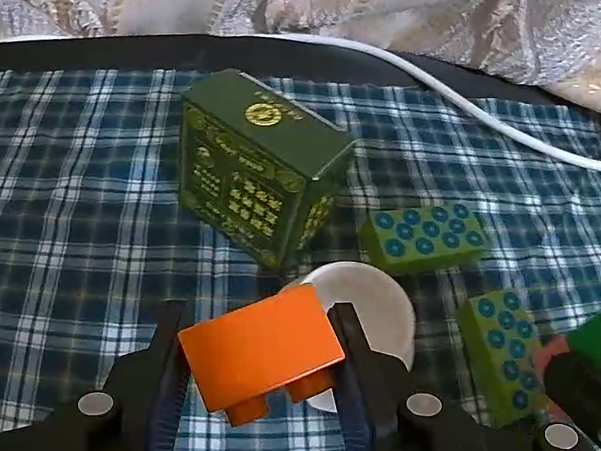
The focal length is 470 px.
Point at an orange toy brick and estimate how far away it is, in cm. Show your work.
Position in the image: (261, 348)
Edge pixels: (197, 383), (333, 329)
Size in the image = √((333 − 197)² + (383 − 329)²) = 146 px
True size ≈ 3.1 cm
Depth = focal length × true size / size in the image = 470 × 3.1 / 146 = 10.0 cm
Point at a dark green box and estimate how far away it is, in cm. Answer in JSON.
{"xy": [261, 165], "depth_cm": 17.1}
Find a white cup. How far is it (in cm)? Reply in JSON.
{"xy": [384, 309], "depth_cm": 17.8}
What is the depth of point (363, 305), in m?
0.180
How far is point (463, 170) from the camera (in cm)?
26.6
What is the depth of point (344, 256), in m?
0.218
